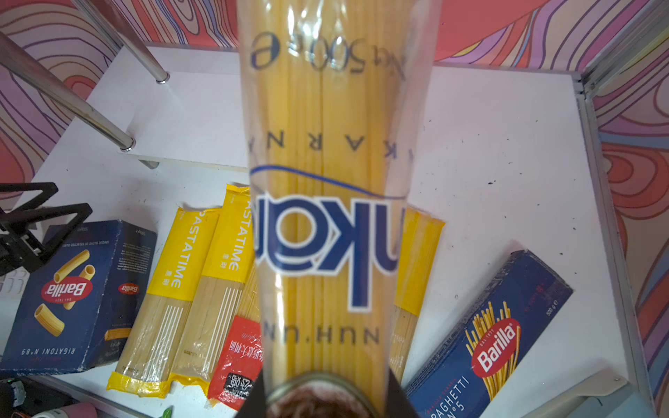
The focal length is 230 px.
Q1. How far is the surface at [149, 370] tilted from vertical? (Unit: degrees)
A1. 83

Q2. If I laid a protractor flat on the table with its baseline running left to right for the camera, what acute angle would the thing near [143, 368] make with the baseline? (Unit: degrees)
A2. 83

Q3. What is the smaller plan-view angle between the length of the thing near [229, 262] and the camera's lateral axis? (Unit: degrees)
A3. 82

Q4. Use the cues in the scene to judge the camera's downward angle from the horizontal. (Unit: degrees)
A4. 68

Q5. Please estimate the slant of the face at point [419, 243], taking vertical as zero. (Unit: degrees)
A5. 82

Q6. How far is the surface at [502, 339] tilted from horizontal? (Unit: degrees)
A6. 7

